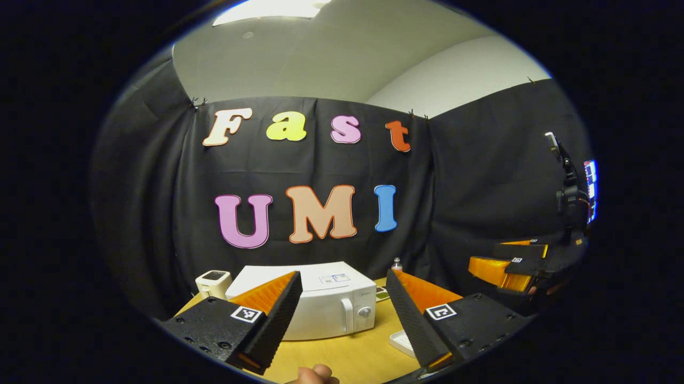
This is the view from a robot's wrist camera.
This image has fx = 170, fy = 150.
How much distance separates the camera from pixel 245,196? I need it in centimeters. about 71.8 cm
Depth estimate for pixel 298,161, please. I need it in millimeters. about 844 mm
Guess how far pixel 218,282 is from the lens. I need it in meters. about 0.432 m
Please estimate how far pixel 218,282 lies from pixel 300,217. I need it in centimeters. about 51.1 cm
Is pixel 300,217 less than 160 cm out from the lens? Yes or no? yes
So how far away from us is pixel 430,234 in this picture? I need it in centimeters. about 105.7 cm
